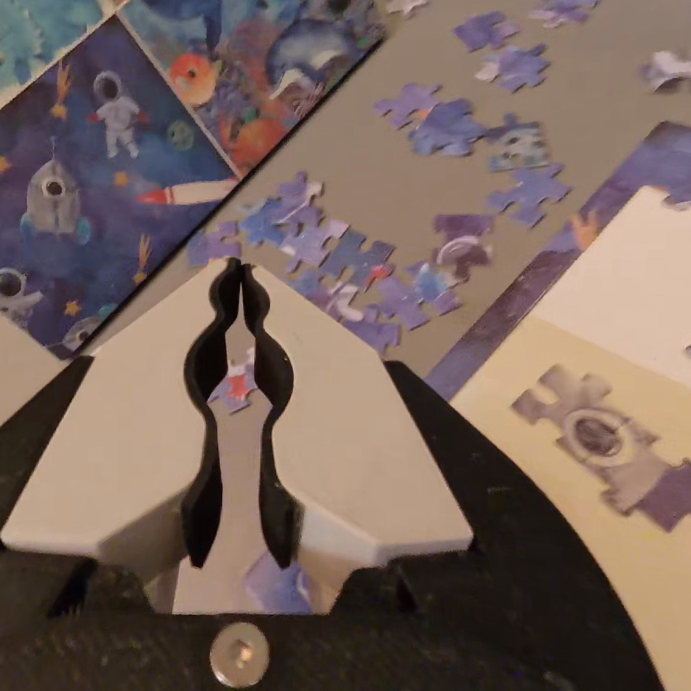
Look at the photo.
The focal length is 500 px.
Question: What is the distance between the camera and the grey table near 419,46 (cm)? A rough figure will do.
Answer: 33 cm.

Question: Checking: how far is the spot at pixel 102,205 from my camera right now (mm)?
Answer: 240 mm.

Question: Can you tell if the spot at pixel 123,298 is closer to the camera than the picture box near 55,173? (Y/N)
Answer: N.

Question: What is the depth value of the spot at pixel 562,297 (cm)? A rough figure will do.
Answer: 25 cm.

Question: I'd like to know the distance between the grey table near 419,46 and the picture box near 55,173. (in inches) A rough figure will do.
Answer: 10 in.

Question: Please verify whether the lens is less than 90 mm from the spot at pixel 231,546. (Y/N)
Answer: N.

